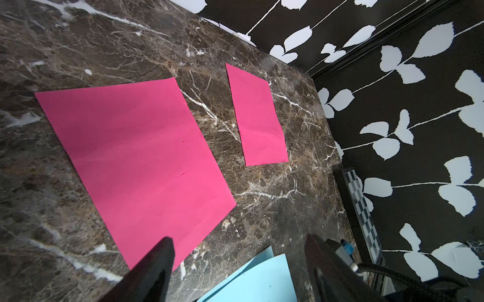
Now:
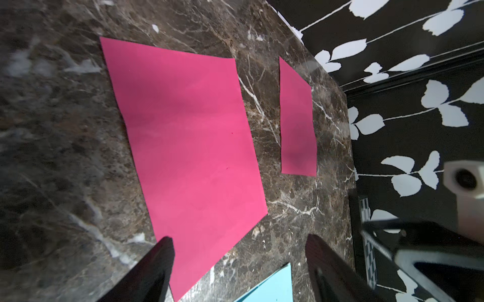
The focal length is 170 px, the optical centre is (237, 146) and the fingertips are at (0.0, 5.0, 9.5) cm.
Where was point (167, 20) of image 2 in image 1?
[99, 62]
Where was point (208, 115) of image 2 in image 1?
[155, 131]
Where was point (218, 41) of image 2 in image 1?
[155, 66]
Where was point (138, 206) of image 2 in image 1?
[95, 222]
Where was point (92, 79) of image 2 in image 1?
[33, 128]
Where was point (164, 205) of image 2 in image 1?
[121, 217]
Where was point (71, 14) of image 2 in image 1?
[6, 81]
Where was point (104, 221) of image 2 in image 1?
[63, 240]
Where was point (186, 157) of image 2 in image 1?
[138, 172]
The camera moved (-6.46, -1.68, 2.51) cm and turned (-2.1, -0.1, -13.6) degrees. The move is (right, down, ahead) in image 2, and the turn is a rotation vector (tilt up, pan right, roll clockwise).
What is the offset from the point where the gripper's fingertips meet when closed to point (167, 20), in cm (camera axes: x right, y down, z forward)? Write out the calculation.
Same point in image 1: (99, 62)
Lens distortion: small
With the camera's turn undone = (99, 62) rotated by (2.1, 0.1, 13.6) degrees = (121, 23)
Shift in x = 121 - 167 = -46 px
Pixels from centre = 121 - 237 = -116 px
Depth = (focal length * move right - pixels from centre * move ahead) / shift = (170 * (-6.46) - (-116) * 2.51) / (-46) = (-1098.2 - (-291.16)) / (-46) = -807.04 / (-46) = 17.5 cm
Right of the camera ~ -7.3 cm
Down from the camera ~ -12.2 cm
From the fingertips = (right, down, depth) - fingertips = (-7.3, -12.2, 17.5) - (0.0, 5.0, 9.5) = (-7.3, -17.2, 8.0) cm
Is that point where the fingertips would close? no
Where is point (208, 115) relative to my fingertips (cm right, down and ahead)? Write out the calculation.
Same point in image 1: (155, 131)
Lens distortion: small
With the camera's turn undone = (155, 131) rotated by (2.1, 0.1, 13.6) degrees = (161, 106)
Shift in x = 161 - 208 = -47 px
Pixels from centre = 161 - 237 = -76 px
Depth = (focal length * move right - pixels from centre * move ahead) / shift = (170 * (-6.46) - (-76) * 2.51) / (-47) = (-1098.2 - (-190.76)) / (-47) = -907.44 / (-47) = 19.3 cm
Right of the camera ~ -3.3 cm
Down from the camera ~ -3.3 cm
From the fingertips = (right, down, depth) - fingertips = (-3.3, -3.3, 19.3) - (0.0, 5.0, 9.5) = (-3.3, -8.3, 9.8) cm
Is that point where the fingertips would close? no
